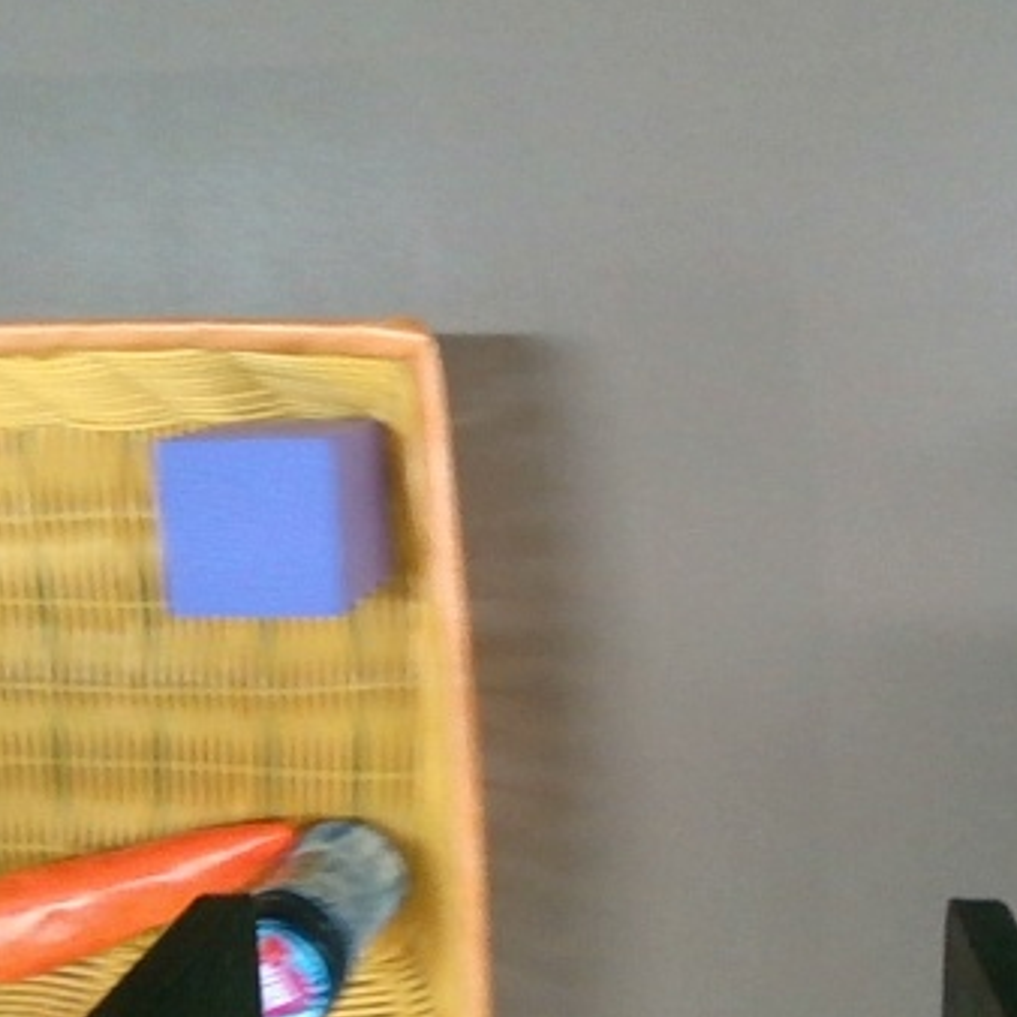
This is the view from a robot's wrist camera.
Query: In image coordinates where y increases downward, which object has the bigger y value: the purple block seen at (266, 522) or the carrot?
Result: the carrot
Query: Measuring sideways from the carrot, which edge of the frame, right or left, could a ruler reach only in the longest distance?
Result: right
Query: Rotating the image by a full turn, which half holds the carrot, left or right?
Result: left
